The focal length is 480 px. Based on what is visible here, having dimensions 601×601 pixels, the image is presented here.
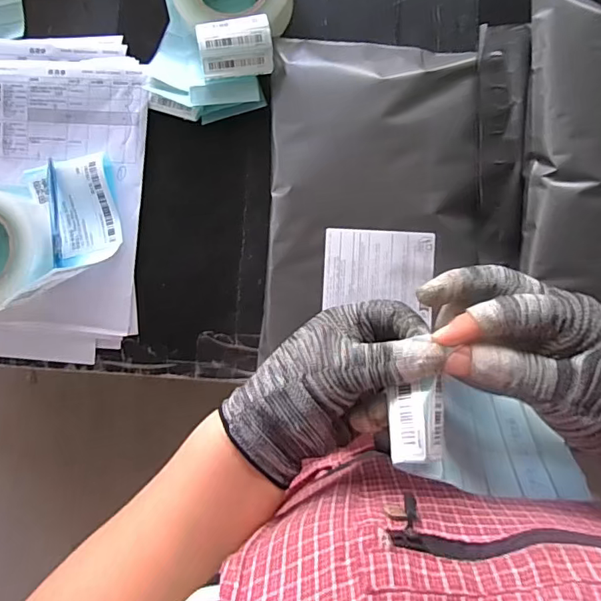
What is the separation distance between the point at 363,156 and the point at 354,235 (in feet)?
0.250

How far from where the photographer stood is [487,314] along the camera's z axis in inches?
11.26

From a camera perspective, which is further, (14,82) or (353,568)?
(14,82)

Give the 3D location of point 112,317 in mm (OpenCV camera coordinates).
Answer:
(-205, 12, 530)

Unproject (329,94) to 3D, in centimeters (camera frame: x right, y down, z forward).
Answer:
(2.7, -20.1, 44.0)

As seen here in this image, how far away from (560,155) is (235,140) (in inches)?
12.21

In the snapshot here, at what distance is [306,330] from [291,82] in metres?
0.264

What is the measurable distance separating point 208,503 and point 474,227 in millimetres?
314

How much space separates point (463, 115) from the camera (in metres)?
0.432

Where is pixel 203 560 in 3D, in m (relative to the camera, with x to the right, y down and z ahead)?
(-0.056, 0.143, 0.310)

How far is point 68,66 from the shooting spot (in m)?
0.497

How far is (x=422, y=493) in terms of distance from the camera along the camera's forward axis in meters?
0.328

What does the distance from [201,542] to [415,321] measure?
0.183 m

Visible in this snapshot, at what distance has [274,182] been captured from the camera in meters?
0.471

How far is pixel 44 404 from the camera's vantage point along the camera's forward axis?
58.94 inches

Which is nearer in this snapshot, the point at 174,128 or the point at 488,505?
the point at 488,505

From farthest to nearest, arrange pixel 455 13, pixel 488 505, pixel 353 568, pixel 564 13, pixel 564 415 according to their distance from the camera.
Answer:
pixel 455 13 > pixel 564 13 > pixel 488 505 > pixel 564 415 > pixel 353 568

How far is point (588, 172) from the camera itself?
392 mm

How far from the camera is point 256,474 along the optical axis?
0.324 meters

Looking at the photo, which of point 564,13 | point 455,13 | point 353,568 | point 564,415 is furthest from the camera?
point 455,13

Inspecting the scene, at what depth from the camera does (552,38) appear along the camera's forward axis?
393mm

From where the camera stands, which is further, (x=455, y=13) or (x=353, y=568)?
(x=455, y=13)

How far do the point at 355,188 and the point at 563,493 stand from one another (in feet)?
0.902
